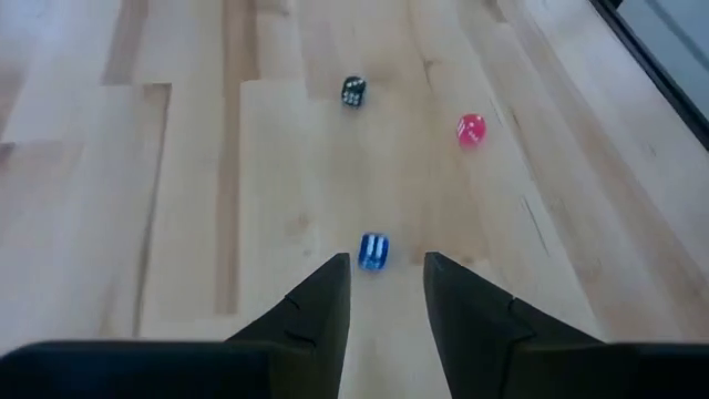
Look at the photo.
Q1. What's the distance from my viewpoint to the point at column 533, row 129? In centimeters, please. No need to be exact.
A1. ~24 centimeters

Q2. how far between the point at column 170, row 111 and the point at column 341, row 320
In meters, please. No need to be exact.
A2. ~0.20 meters

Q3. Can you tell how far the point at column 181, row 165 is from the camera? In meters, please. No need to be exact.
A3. ~0.20 meters

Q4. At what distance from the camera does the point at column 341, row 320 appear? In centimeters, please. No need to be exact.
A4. ~8 centimeters

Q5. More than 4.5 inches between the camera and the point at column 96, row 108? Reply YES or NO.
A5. YES

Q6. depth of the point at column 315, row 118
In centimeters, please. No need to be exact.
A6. ~23 centimeters

